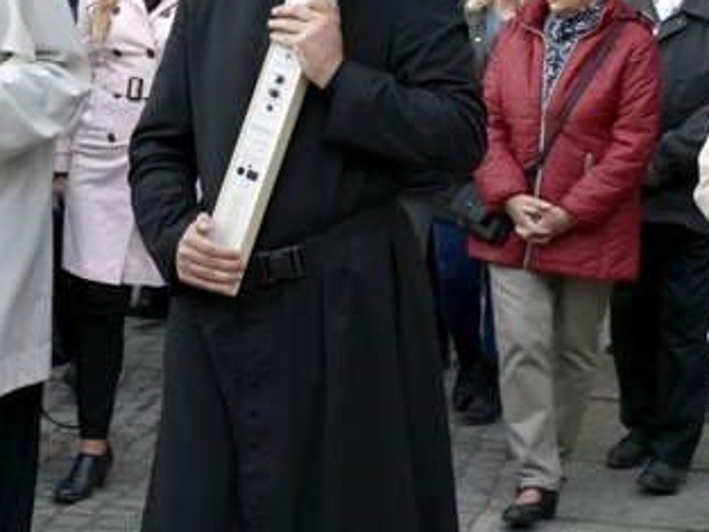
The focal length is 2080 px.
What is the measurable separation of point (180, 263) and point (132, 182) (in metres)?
0.39

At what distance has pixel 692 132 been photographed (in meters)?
6.85

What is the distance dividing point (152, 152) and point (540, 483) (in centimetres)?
276

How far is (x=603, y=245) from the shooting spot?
6.58m

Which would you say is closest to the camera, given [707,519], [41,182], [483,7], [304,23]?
[304,23]

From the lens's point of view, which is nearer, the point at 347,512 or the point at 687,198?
the point at 347,512

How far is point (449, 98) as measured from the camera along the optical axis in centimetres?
395

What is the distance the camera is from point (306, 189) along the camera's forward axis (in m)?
3.94

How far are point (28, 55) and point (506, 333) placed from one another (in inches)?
90.2

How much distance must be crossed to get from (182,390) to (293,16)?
77 cm

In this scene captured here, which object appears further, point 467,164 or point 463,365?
point 463,365

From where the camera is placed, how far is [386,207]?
13.4ft

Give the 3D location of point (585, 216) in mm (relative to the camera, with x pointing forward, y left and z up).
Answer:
(6505, -725, 156)

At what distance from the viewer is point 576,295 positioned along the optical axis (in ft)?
22.0

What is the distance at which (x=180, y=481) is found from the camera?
158 inches

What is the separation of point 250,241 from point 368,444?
0.47 meters

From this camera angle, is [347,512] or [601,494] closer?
[347,512]

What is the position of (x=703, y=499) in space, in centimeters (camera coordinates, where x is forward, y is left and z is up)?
(691, -116, -78)

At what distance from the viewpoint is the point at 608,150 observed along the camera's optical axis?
21.7 ft

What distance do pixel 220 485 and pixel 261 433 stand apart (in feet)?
0.44

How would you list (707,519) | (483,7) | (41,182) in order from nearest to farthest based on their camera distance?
1. (41,182)
2. (707,519)
3. (483,7)

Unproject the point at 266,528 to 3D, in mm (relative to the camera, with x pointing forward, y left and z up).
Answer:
(3937, 165, -493)

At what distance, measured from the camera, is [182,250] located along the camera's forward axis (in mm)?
3827
